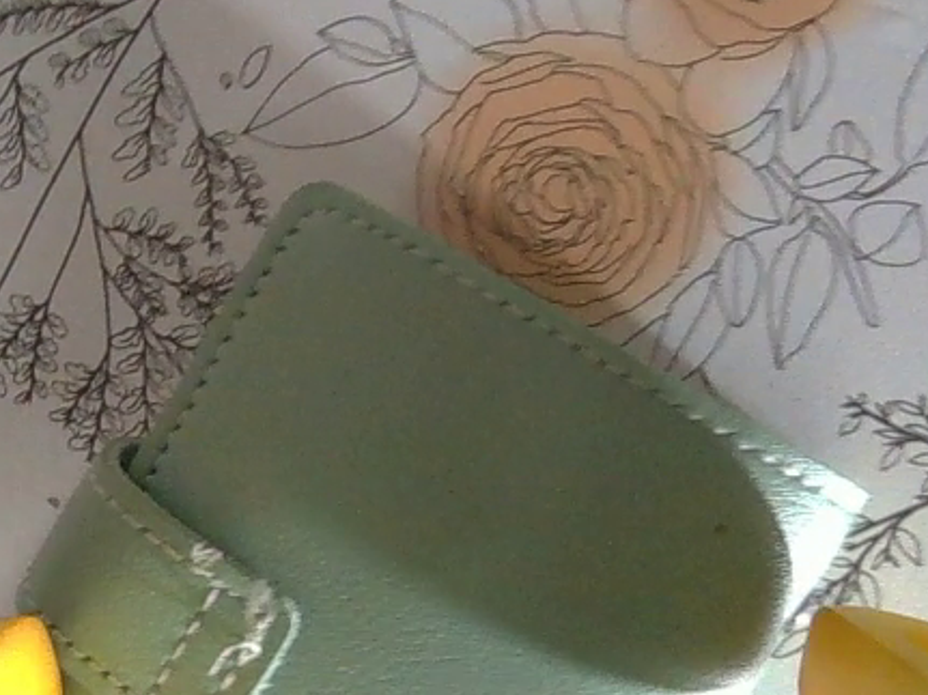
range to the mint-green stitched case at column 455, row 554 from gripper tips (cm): 1.2
